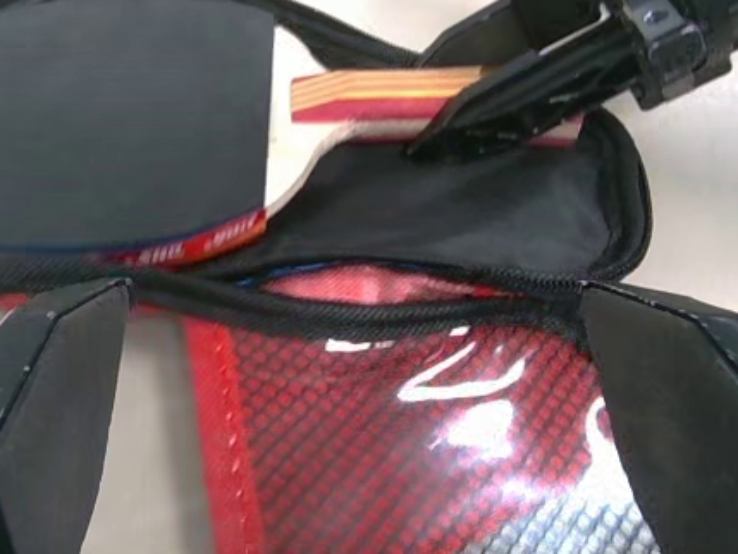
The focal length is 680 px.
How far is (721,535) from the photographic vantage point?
7.5 cm

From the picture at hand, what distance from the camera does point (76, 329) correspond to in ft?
0.25

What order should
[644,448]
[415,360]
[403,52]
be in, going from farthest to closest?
1. [403,52]
2. [415,360]
3. [644,448]

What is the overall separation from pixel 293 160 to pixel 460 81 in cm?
6.2

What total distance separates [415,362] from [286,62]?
4.08 inches

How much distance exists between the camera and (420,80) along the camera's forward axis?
0.21 meters

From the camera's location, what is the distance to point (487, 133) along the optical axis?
213mm

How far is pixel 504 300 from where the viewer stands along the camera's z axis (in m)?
0.20

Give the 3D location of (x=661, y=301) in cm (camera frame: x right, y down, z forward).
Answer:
(3.6, 0.3, 8.8)

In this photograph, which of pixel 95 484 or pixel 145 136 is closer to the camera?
pixel 95 484

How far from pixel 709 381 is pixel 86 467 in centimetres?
7.1

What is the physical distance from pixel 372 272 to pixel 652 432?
0.11m

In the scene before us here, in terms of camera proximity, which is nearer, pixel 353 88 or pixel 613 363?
pixel 613 363

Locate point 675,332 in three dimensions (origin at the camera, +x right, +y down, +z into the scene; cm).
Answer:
(3.5, 0.6, 8.3)

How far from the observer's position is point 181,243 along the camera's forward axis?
0.17 meters

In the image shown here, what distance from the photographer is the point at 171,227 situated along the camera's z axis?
0.546 ft

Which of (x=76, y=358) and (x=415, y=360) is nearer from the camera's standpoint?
(x=76, y=358)

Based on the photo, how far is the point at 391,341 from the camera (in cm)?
18.2

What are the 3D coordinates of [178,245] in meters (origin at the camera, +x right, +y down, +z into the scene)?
(-0.048, -0.008, 0.167)

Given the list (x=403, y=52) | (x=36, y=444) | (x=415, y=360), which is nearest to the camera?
(x=36, y=444)

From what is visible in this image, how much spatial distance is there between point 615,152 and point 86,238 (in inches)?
6.96

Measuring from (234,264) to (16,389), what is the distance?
0.12 metres

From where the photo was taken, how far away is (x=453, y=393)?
177 mm
